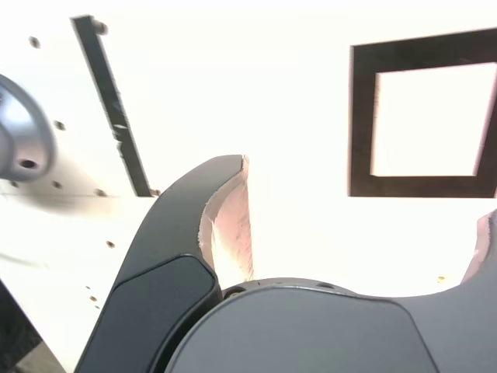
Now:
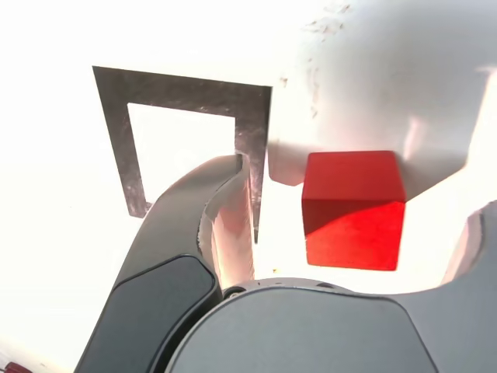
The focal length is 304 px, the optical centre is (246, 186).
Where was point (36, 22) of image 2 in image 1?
[303, 19]
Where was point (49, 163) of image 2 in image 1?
[271, 157]
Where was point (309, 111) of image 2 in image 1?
out of view
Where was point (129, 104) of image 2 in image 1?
[381, 75]
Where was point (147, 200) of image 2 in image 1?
[375, 174]
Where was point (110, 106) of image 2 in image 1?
[360, 81]
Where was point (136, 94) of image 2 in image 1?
[392, 64]
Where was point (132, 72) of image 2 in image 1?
[394, 43]
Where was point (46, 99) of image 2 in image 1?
[290, 90]
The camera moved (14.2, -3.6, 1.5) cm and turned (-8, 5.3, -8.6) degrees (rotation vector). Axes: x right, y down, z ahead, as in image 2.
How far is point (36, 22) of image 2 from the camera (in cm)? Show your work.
Same point in image 1: (303, 19)
Lens distortion: small
With the camera's turn undone = (303, 19) rotated by (8, -5.3, 8.6) degrees = (307, -28)
Shift in x = 307 - 36 = 271 px
Pixels from centre = 307 - 246 = 61 px
Depth = (focal length * move right - pixels from centre * move ahead) / shift = (304 * 14.2 - 61 * 1.5) / 271 = (4316.8 - 91.5) / 271 = 4225.3 / 271 = 15.6 cm
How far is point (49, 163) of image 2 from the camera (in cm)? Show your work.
Same point in image 1: (271, 157)
Lens distortion: small
With the camera's turn undone = (271, 157) rotated by (8, -5.3, 8.6) degrees = (250, 116)
Shift in x = 250 - 49 = 201 px
Pixels from centre = 250 - 246 = 4 px
Depth = (focal length * move right - pixels from centre * move ahead) / shift = (304 * 14.2 - 4 * 1.5) / 201 = (4316.8 - 6) / 201 = 4310.8 / 201 = 21.4 cm
